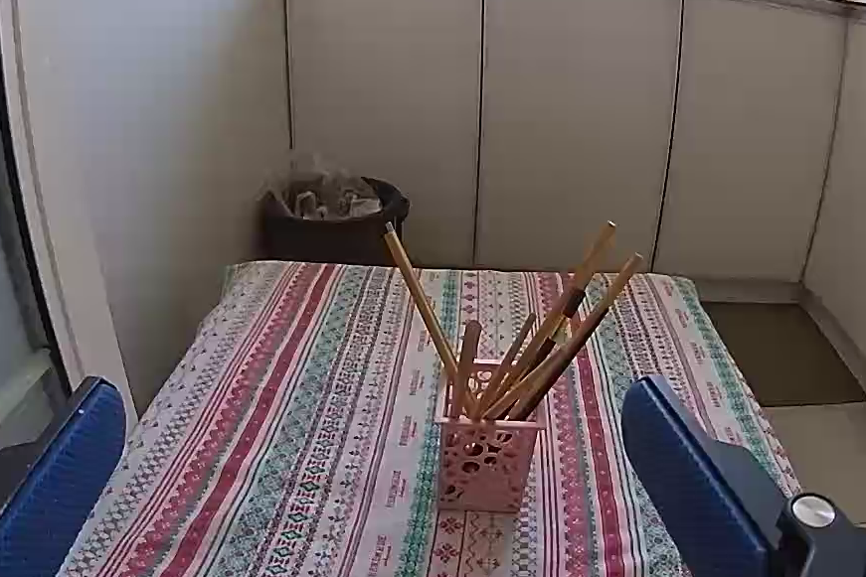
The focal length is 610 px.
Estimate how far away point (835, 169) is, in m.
1.048
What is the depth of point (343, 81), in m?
1.222
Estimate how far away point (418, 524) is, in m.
0.422
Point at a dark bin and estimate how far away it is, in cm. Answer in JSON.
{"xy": [285, 234], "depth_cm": 108.1}
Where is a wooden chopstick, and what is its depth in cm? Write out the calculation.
Location: (396, 248)
Opposite edges: (386, 228), (457, 378)
Apparent size = √((457 - 386)² + (378 - 228)²) = 166 px
Real size ≈ 12.4 cm
Depth = focal length × real size / apparent size = 610 × 12.4 / 166 = 45.6 cm
